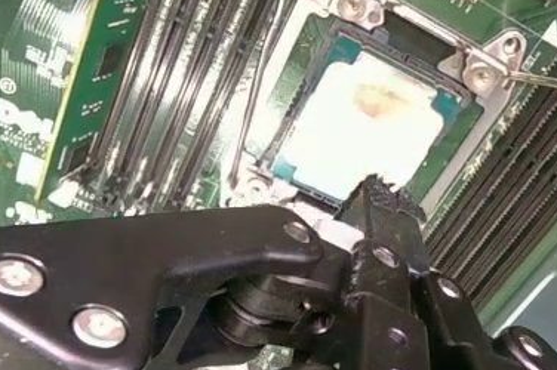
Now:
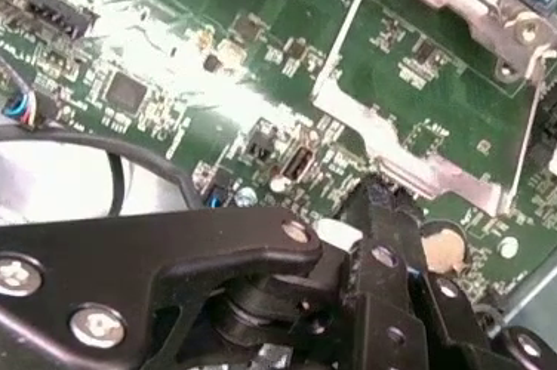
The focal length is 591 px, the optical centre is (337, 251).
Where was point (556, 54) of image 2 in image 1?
hidden
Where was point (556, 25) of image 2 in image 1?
hidden
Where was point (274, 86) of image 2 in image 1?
hidden
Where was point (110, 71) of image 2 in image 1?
hidden
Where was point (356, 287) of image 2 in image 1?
on the gripper
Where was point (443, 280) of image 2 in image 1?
on the gripper
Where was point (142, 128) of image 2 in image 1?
hidden
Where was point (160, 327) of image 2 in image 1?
on the gripper
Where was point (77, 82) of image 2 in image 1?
hidden
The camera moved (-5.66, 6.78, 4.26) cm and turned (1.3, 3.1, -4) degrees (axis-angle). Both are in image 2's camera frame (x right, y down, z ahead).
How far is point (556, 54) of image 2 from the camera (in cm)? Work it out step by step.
Same point in image 1: hidden, so can't triangulate
Depth by eye: about 18.4 cm
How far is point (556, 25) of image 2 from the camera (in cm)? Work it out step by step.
Same point in image 1: hidden, so can't triangulate
Depth by eye: about 17.9 cm
